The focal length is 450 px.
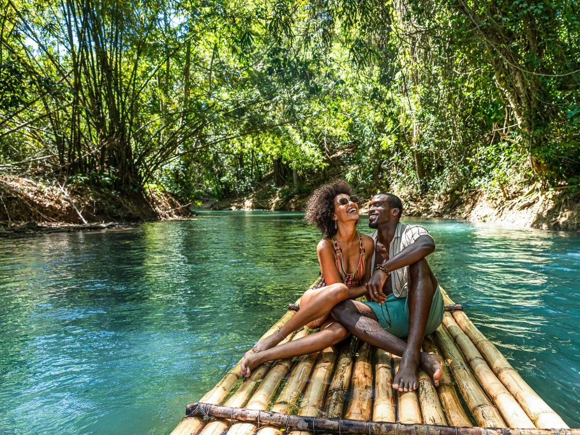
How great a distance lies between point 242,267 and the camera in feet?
21.8

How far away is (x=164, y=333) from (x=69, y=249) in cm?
530

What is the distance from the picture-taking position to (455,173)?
49.8 ft

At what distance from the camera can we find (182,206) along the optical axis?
60.3 feet

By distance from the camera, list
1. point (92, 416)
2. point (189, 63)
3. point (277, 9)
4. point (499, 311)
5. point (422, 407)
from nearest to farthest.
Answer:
point (422, 407) < point (92, 416) < point (499, 311) < point (277, 9) < point (189, 63)

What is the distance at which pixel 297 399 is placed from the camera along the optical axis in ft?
6.88

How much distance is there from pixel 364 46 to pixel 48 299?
5387mm

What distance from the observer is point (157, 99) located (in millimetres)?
14973

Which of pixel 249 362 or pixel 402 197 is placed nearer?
pixel 249 362

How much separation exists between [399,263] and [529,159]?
10023 mm

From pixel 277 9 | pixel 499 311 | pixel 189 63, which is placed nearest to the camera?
pixel 499 311

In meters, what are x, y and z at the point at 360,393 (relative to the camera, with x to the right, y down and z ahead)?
(0.33, 0.83, 2.12)

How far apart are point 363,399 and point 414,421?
0.96ft

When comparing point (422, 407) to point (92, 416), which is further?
point (92, 416)

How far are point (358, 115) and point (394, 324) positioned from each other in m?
14.5

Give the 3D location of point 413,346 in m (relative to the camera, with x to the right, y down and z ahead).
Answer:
(0.64, 0.68, 2.36)

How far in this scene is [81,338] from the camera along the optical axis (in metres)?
3.57

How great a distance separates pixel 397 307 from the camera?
275cm

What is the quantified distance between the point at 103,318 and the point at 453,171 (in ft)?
44.2

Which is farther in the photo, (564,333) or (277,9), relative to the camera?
(277,9)

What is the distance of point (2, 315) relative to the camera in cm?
415

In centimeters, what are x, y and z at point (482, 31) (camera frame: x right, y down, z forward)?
(367, -356, 859)

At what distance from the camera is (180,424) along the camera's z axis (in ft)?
6.17
